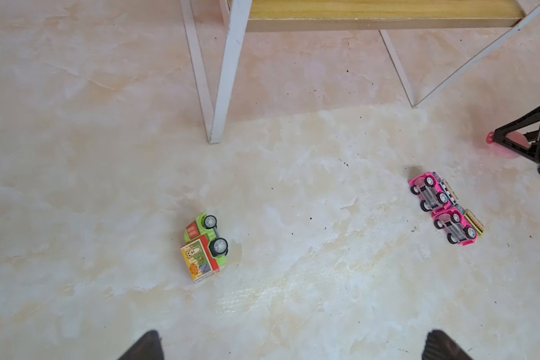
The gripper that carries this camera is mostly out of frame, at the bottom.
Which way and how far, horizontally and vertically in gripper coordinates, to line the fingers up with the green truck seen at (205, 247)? 3.1 inches to the left; 3.7 inches down
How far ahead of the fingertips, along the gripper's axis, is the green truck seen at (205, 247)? roughly 5.9 inches
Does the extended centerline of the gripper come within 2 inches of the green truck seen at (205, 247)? no
